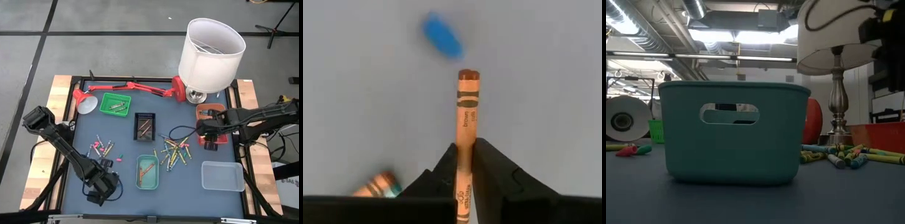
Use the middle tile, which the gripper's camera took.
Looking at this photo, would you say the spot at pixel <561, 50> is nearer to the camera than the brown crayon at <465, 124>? no
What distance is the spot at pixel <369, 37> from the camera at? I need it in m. about 0.119 meters
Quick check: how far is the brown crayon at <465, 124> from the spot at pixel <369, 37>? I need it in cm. about 6.9 centimeters
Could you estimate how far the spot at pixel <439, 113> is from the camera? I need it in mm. about 134 millimeters
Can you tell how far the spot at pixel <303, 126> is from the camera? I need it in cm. about 12.5 centimeters
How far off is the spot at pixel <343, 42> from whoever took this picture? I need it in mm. about 118 millimeters
